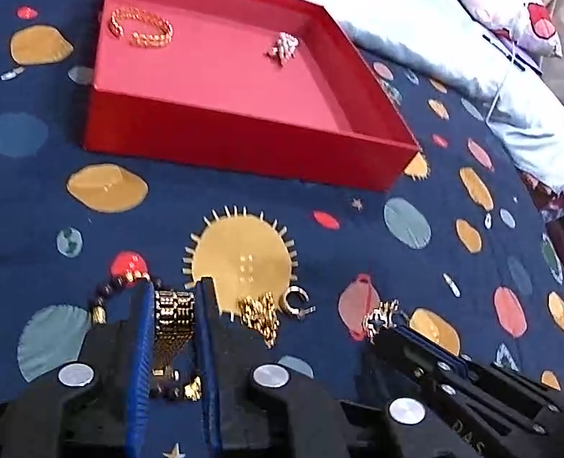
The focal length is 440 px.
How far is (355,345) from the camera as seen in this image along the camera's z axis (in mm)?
262

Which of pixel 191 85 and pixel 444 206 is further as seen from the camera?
pixel 444 206

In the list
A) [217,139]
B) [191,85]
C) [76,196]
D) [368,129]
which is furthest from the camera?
[368,129]

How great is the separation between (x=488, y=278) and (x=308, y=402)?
0.34 metres

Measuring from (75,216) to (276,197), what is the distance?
0.431ft

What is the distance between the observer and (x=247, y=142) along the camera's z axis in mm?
277

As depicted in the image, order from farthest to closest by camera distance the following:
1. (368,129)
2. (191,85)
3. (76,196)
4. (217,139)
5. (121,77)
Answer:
(368,129) → (191,85) → (121,77) → (217,139) → (76,196)

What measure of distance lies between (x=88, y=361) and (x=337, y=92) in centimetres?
39.3

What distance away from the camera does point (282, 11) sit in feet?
1.48

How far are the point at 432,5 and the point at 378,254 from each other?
0.81 metres

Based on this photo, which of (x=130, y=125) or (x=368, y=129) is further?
(x=368, y=129)

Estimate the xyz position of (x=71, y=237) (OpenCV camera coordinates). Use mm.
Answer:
(-109, 6, 213)

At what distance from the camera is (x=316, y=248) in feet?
0.94

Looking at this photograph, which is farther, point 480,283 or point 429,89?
point 429,89

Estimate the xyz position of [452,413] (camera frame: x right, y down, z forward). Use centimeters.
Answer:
(7.3, 7.5, 16.2)

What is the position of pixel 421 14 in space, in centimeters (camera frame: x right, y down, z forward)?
(28.3, -38.5, 74.0)

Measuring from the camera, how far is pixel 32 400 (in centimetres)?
6.2

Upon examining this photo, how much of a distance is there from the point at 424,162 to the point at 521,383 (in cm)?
26.6

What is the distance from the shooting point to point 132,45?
338mm

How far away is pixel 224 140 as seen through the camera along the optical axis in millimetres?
270

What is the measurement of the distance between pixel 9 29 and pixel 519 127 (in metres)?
0.78

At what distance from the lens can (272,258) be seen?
0.869ft

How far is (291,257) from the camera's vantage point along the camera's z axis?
27.2cm
